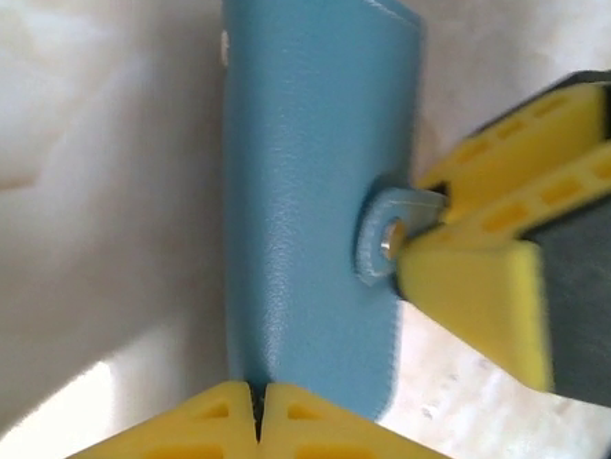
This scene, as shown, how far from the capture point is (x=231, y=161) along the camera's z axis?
9.7 centimetres

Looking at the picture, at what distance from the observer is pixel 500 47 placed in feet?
0.638

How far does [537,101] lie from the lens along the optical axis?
0.161 metres

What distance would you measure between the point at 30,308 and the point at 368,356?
0.259 ft

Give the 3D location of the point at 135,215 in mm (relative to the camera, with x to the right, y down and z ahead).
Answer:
(-34, -3, 105)

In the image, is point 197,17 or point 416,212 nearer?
point 197,17

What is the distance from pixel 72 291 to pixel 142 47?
0.048 metres

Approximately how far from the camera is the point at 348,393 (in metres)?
0.130

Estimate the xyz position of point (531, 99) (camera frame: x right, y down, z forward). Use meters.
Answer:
(0.067, -0.038, 0.165)

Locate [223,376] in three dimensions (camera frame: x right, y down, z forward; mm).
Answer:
(-19, 34, 126)

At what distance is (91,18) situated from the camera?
0.306ft

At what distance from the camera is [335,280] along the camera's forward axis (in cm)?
11.7

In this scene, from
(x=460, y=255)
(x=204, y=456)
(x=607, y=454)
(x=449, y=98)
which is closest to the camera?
(x=204, y=456)

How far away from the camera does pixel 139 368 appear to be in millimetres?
110

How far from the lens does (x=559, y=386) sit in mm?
116

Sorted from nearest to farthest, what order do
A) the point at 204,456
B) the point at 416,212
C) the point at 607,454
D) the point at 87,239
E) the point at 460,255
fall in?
the point at 204,456
the point at 87,239
the point at 460,255
the point at 416,212
the point at 607,454

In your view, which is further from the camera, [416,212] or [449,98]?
[449,98]

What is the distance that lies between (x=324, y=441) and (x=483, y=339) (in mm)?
63

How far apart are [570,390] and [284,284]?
64mm

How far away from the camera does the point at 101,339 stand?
0.337ft

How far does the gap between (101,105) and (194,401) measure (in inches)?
2.18

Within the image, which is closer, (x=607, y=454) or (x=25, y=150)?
(x=25, y=150)

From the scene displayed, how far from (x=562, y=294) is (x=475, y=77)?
100mm
